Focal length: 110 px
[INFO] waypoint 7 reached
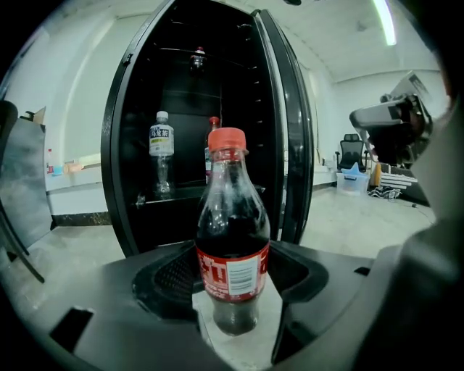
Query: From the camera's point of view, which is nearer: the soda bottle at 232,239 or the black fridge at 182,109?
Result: soda bottle
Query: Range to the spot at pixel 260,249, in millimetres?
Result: 66
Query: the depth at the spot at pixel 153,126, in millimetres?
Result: 219
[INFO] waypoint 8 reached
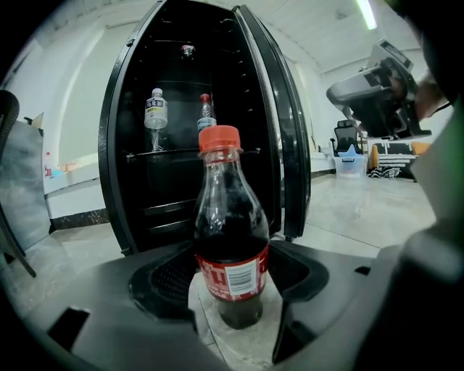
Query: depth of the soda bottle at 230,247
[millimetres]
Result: 61
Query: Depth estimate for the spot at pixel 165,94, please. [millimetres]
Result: 364
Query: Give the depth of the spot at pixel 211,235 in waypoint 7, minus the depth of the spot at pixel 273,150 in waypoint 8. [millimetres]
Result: -204
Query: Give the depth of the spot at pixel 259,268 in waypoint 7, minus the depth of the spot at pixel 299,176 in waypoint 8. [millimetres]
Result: -157
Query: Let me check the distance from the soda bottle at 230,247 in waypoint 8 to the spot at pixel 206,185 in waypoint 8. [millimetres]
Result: 44
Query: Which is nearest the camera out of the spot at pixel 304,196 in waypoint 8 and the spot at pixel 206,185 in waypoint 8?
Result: spot at pixel 206,185 in waypoint 8
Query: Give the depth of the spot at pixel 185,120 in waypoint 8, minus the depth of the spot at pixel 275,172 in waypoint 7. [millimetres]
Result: 156
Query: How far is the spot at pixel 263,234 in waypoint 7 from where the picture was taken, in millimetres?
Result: 70
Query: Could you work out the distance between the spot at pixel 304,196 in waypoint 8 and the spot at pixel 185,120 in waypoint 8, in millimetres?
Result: 548
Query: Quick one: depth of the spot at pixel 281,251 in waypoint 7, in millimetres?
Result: 67
